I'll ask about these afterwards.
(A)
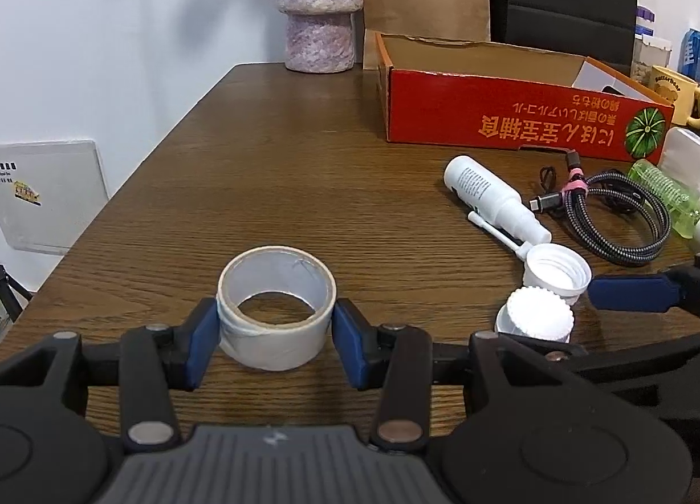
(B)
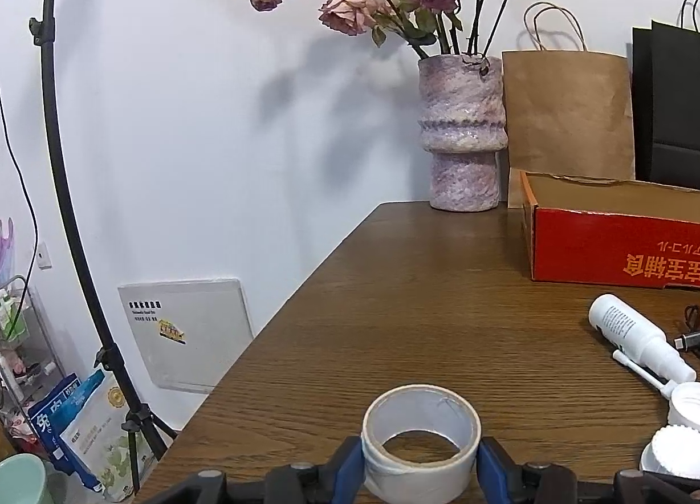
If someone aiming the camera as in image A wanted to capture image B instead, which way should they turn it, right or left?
left
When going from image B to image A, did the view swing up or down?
down
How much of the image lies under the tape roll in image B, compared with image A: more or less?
less
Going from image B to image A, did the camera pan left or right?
right
